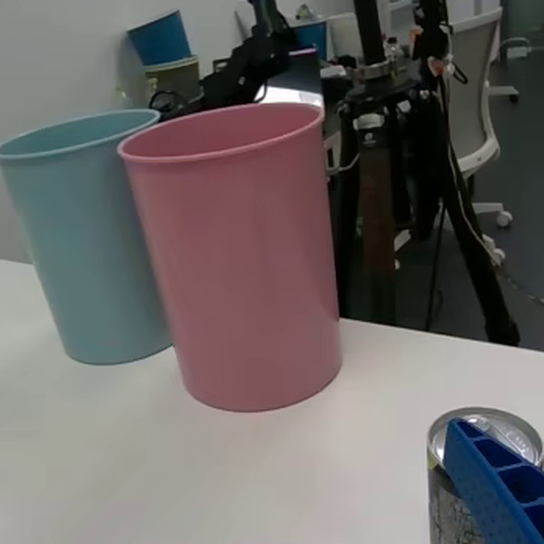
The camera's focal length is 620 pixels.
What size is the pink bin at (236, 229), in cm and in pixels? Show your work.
Physical span ~ 26.3 cm
Opposite edges: (218, 111), (243, 410)
Apparent span = sqrt((243 - 218)**2 + (410 - 111)**2) = 300 px
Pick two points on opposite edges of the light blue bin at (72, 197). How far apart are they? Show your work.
Physical span ~ 26.1 cm
Opposite edges: (77, 119), (89, 361)
Apparent span = sqrt((89 - 77)**2 + (361 - 119)**2) = 242 px
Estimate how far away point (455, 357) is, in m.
0.529
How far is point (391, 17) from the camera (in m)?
3.339
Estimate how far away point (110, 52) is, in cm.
206.7
